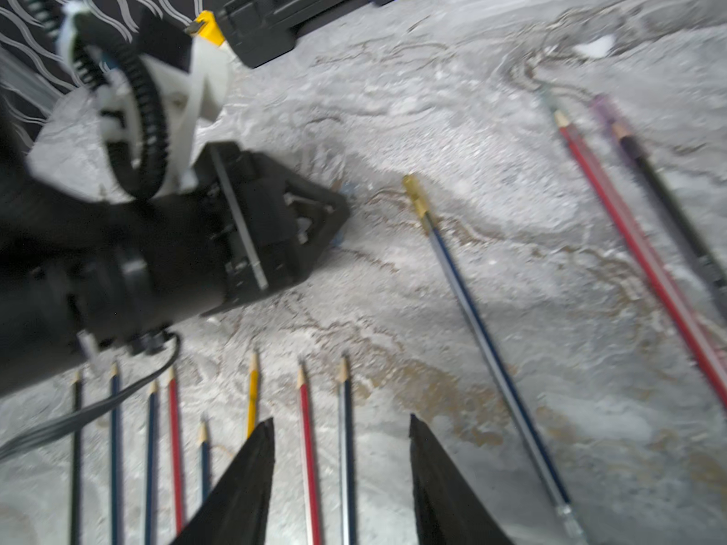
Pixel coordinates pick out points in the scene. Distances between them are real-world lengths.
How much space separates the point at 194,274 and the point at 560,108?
244mm

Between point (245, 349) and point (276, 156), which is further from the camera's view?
point (276, 156)

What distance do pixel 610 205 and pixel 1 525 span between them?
0.502 metres

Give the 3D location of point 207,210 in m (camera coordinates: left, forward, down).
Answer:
(0.080, 0.150, -0.029)

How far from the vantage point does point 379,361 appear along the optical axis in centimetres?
18.9

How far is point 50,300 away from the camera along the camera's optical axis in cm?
10.8

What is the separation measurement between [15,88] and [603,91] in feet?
3.198

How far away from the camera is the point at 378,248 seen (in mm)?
217

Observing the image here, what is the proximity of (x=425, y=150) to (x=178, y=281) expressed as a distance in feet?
0.614

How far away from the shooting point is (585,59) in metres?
0.216

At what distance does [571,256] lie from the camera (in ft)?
0.576

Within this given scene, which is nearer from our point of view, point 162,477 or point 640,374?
point 640,374

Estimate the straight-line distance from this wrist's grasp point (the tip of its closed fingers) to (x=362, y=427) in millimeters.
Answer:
89

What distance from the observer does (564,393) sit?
15.5cm

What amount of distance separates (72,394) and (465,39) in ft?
1.508

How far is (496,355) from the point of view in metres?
0.169

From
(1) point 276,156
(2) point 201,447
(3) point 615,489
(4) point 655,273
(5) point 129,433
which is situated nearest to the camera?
(3) point 615,489

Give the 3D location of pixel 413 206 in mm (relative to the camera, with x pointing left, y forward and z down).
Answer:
(-34, 220, -44)

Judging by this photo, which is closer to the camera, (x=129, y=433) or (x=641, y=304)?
(x=641, y=304)

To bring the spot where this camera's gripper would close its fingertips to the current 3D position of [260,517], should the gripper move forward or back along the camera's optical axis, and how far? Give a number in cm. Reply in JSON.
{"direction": "back", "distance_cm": 3.4}

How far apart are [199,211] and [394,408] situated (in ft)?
0.474

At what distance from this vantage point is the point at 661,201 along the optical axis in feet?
0.553

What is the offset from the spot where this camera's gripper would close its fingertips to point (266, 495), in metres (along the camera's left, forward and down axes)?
(0.015, -0.030, -0.004)

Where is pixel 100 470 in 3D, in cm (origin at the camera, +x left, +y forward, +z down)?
(20.6, 22.7, 14.5)

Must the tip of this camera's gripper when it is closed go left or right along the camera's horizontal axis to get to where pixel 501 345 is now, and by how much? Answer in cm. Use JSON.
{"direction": "right", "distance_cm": 8.0}

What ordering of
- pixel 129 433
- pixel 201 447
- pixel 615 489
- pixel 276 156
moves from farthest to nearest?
pixel 276 156, pixel 129 433, pixel 201 447, pixel 615 489

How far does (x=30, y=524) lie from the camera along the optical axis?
231 mm
